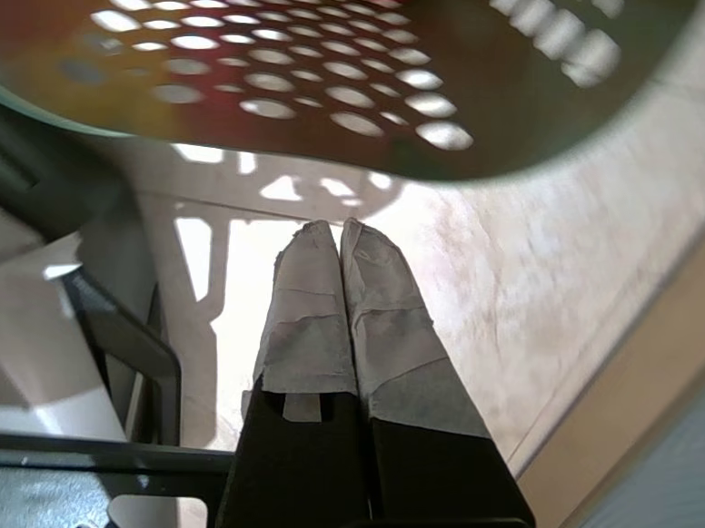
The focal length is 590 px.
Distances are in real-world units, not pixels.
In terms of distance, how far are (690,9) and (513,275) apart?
1.532ft

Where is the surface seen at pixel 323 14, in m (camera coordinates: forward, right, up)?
(0.359, -0.019, 0.153)

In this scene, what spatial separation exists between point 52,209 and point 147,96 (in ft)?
0.479

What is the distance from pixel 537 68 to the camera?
0.285 metres

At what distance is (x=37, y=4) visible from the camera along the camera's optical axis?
239 millimetres

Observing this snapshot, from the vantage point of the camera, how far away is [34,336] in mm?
345

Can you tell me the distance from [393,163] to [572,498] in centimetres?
70.9

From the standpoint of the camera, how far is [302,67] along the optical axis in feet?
0.966

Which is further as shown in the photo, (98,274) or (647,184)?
(647,184)

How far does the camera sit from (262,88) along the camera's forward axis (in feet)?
0.870

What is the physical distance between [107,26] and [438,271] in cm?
46.2

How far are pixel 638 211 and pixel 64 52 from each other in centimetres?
58.5

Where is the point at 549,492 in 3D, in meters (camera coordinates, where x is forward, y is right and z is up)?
(0.837, 0.266, -0.313)

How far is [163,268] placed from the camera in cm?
60.2

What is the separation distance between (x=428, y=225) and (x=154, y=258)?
0.288m

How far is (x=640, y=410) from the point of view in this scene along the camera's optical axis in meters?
0.711

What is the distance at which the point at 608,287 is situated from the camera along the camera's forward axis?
2.300ft

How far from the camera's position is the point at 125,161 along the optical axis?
1.782ft

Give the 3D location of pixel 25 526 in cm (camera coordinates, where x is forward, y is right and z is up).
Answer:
(18.9, -11.2, -9.0)

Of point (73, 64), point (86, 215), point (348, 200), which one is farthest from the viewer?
point (348, 200)

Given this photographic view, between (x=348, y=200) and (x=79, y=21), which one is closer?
(x=79, y=21)

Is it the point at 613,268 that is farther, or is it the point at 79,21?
the point at 613,268

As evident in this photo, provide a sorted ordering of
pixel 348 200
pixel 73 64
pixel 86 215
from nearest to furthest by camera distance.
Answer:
pixel 73 64 → pixel 86 215 → pixel 348 200
